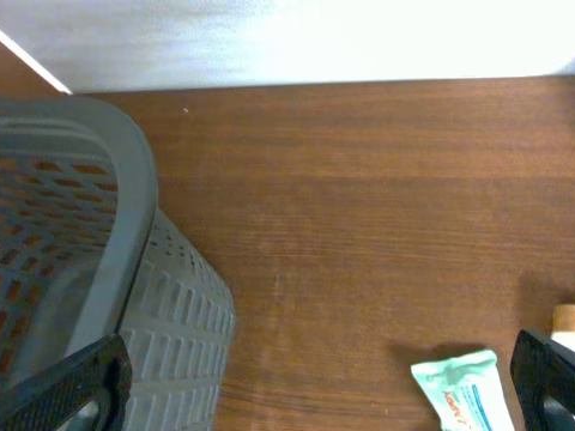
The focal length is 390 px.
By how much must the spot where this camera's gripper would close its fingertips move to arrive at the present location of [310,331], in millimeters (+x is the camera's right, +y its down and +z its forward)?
(18, 94, 333)

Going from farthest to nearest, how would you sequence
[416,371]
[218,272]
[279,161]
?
[279,161] → [218,272] → [416,371]

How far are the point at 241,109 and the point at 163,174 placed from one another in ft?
0.467

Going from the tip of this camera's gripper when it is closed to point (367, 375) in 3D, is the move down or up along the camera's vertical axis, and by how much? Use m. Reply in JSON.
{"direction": "down", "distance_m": 0.132}

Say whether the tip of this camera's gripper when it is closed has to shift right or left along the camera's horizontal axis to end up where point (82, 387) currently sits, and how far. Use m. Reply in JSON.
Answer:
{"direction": "left", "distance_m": 0.048}

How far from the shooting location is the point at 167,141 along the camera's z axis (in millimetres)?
576

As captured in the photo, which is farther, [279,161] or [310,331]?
[279,161]

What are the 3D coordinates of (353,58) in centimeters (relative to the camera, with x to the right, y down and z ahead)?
(8.8, -20.8, 50.7)

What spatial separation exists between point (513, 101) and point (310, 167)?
0.276 metres

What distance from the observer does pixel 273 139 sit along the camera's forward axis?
1.760 ft

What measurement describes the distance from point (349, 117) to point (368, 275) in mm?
218

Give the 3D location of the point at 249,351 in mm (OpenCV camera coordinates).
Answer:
(-41, 150, 435)

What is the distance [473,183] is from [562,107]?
0.159 metres

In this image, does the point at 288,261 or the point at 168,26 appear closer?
the point at 288,261

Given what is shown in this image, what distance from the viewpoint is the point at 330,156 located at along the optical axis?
1.663 ft

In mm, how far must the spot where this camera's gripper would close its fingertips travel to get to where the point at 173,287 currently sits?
203

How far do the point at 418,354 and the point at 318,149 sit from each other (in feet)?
0.919

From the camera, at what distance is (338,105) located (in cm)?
53.3

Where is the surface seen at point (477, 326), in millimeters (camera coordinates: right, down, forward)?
(199, 116, 389)

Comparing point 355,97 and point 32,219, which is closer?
point 32,219

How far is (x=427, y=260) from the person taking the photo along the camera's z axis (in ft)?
1.402

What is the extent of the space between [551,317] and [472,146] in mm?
216

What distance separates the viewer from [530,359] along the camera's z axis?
0.082 meters

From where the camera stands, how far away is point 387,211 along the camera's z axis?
460mm

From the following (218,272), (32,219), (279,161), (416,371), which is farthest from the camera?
(279,161)

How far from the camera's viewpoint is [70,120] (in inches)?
8.81

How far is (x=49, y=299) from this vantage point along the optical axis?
486 millimetres
